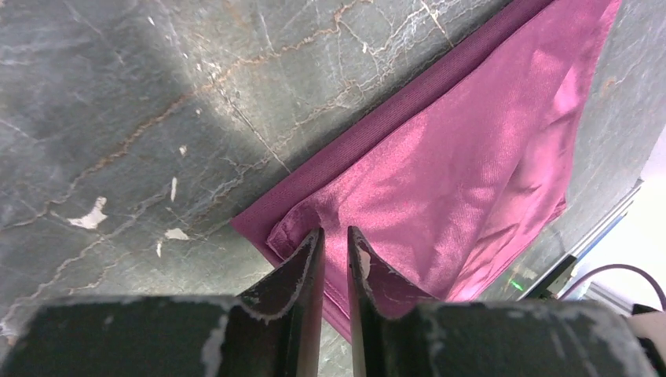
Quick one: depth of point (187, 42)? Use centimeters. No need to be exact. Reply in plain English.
9 cm, roughly.
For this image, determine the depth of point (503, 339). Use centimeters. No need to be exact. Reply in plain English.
It's 3 cm away.
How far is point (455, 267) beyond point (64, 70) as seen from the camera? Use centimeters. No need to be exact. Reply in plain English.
Around 15 cm deeper.
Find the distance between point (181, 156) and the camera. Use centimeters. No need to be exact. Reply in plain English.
The camera is 10 cm from point (181, 156).
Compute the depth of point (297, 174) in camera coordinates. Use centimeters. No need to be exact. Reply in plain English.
I'd say 13 cm.
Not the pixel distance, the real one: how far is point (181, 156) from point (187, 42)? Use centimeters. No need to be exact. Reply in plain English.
Estimated: 3 cm.
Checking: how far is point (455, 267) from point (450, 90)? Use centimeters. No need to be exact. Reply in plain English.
That's roughly 13 cm.
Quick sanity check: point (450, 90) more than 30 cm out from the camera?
no
